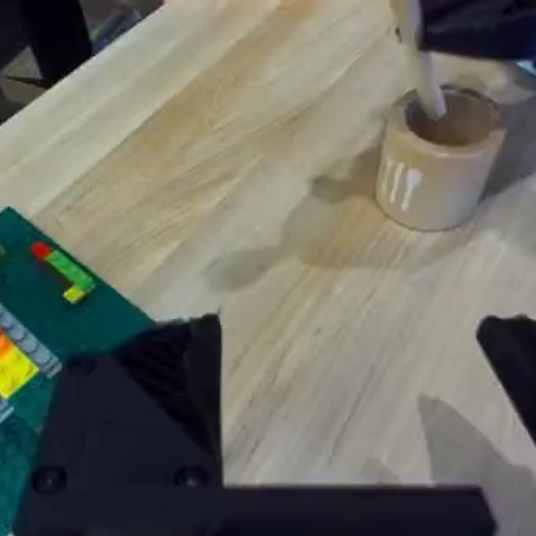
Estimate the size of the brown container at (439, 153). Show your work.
True size ~ 7.9 cm
Opposite edges: (425, 231), (454, 87)
Size in pixels = sqrt((454 - 425)**2 + (231 - 87)**2) = 147 px
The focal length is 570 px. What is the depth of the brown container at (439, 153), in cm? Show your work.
Distance = focal length * true size / size in pixels = 570 * 7.9 / 147 = 30.6 cm
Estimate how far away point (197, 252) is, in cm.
33.0
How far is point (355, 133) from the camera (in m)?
0.379
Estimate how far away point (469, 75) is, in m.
0.405
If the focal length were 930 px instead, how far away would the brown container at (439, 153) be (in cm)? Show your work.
Distance = focal length * true size / size in pixels = 930 * 7.9 / 147 = 50.0 cm
